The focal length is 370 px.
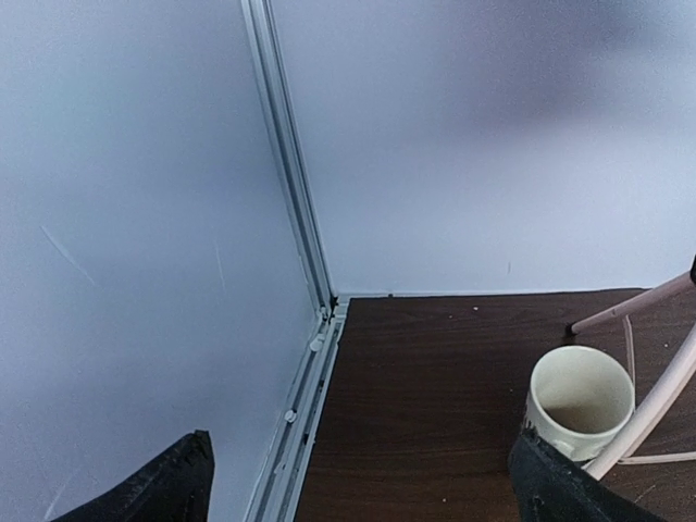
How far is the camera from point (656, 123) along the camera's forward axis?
369 mm

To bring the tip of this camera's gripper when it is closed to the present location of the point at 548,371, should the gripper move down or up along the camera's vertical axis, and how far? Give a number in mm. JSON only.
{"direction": "down", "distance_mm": 36}

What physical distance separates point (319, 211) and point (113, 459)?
43.9 cm

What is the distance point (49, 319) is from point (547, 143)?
0.554 meters

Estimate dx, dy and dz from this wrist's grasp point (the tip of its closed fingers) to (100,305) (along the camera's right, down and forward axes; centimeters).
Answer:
(-17.5, -3.0, 11.1)

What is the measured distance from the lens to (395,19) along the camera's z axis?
383 mm

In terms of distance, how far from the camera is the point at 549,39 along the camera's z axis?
1.166 feet

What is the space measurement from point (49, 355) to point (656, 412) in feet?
1.199

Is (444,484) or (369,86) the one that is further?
(369,86)

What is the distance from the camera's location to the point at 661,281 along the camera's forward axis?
492 mm

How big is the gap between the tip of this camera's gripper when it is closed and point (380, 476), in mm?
303

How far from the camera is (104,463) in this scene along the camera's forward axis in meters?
0.186

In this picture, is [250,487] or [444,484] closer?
[444,484]

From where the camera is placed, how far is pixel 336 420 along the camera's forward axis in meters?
0.414

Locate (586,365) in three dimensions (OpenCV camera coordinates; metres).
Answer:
(0.204, 0.084, 0.276)

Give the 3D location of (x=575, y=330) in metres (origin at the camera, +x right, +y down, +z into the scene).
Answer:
(0.294, 0.079, 0.430)

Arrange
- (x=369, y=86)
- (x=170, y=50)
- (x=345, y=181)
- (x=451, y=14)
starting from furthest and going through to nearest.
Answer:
(x=345, y=181) > (x=369, y=86) > (x=451, y=14) > (x=170, y=50)

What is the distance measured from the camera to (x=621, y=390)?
0.239 metres

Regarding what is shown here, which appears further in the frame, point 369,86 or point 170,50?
point 369,86

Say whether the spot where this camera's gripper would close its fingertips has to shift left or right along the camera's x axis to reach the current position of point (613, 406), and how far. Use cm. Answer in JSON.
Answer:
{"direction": "right", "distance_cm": 21.5}

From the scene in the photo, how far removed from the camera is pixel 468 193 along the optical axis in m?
0.496

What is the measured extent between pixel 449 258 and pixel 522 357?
0.632ft

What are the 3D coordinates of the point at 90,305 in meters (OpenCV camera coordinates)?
(-0.176, 0.022, 0.196)

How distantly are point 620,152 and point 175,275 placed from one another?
56.9 centimetres

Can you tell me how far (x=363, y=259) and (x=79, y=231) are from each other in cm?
44.4

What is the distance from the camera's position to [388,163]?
0.494 meters

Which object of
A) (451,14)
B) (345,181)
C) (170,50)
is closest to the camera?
(170,50)
